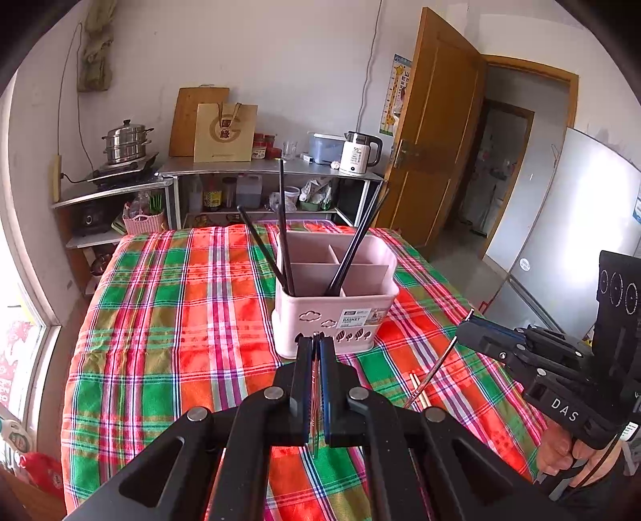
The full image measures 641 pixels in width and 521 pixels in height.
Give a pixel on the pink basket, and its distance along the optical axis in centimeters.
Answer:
(335, 317), 29.4 centimeters

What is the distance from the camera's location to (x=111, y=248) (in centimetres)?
104.0

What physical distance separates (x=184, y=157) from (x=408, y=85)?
1332 mm

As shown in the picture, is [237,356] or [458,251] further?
[458,251]

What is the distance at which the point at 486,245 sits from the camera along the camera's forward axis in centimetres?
249.3

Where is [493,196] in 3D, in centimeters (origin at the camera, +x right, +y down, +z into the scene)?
(289.3, -137.6, 311.3)

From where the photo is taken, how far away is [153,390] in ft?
0.755

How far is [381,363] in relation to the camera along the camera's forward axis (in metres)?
0.337

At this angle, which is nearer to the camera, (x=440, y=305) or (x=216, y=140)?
(x=440, y=305)

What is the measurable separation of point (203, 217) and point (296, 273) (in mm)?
1346

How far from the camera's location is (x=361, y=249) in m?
0.350

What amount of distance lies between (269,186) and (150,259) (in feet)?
3.961

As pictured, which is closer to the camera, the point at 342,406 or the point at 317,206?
the point at 342,406

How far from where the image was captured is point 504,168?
2740 millimetres

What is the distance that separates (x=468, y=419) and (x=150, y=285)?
1.853ft

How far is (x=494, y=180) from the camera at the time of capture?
2.965 metres

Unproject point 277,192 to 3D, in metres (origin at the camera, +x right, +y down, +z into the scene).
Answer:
(-0.250, -0.552, 1.469)

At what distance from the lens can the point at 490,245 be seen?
2.423 m
